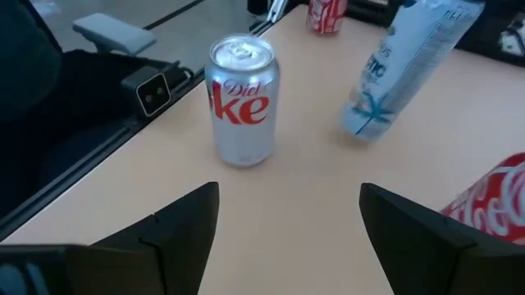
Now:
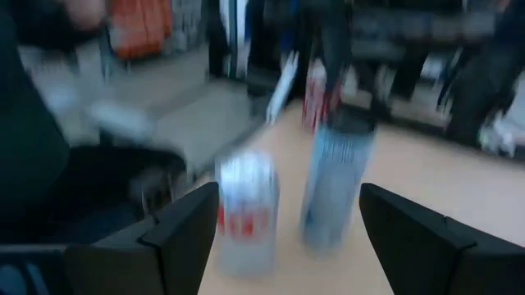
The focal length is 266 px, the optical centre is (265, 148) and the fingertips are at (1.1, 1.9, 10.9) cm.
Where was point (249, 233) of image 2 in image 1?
[248, 119]
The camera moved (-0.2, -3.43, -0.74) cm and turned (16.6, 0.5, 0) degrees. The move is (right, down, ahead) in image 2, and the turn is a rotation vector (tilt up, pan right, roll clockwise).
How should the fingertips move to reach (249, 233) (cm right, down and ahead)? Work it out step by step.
Match in image 1: (248, 119)
Lens distortion: small
Corrected for the turn = (248, 119) rotated by (-16.6, -0.5, 0) degrees = (245, 197)
Parallax in y = 197 - 233 = -36 px
Pixels from centre = 197 - 148 = 49 px
Depth = (focal length · move down - pixels from centre · move ahead) / parallax = (266 · (-3.43) - 49 · (-0.74)) / (-36) = (-912.38 - (-36.26)) / (-36) = -876.12 / (-36) = 24.3 cm
Right of the camera = (x - centre x) · depth / focal length = (249 - 265) · 24.3 / 266 = -1.5 cm
Down from the camera = (y - centre y) · depth / focal length = (233 - 148) · 24.3 / 266 = 7.8 cm
From the fingertips = (right, down, depth) - fingertips = (-1.5, 7.8, 24.3) - (1.1, 1.9, 10.9) = (-2.6, 5.9, 13.4) cm
Between the fingers? no
